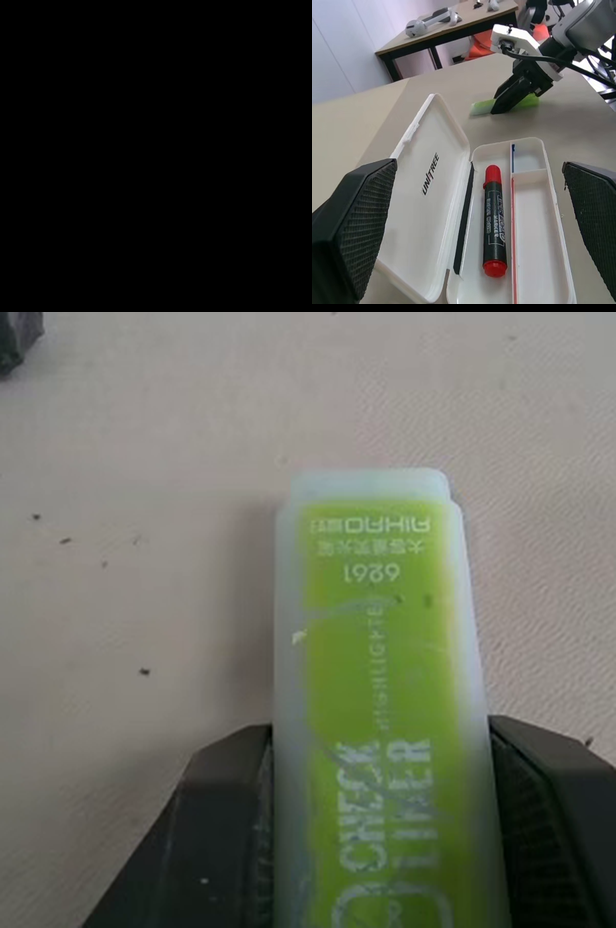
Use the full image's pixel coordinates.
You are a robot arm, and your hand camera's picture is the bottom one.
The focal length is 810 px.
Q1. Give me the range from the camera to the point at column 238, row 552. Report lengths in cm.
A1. Approx. 12.1 centimeters.

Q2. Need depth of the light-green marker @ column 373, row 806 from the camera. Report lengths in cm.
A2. Approx. 8.2 centimeters.

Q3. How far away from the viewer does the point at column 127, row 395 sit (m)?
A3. Approx. 0.138 meters.

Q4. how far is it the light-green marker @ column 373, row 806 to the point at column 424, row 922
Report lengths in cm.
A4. Approx. 1.3 centimeters.

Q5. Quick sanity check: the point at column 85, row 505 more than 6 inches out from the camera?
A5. No.

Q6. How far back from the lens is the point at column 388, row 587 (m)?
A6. Approx. 0.098 meters.

